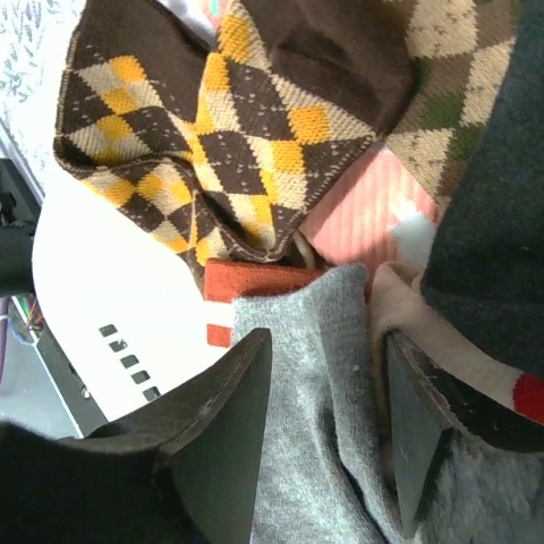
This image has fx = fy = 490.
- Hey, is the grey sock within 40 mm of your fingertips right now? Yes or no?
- no
